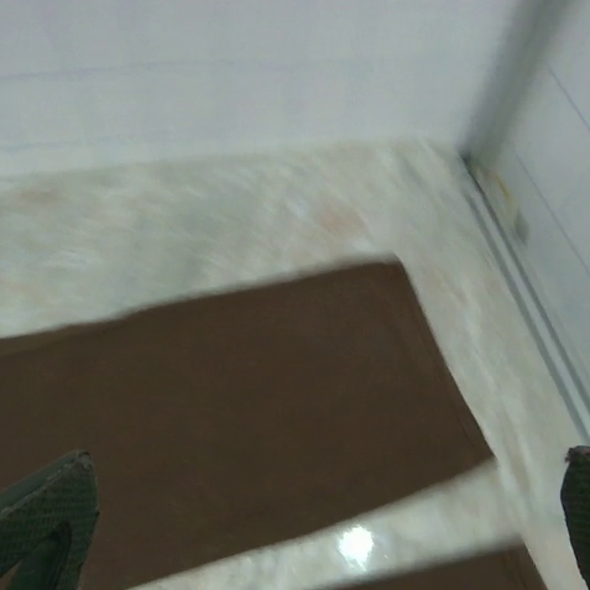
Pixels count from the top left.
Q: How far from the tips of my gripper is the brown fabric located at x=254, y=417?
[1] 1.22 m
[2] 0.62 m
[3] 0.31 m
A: [3]
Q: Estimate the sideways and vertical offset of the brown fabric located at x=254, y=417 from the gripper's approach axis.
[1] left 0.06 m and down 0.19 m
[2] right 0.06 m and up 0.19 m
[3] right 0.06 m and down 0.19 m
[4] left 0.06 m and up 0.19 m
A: [1]
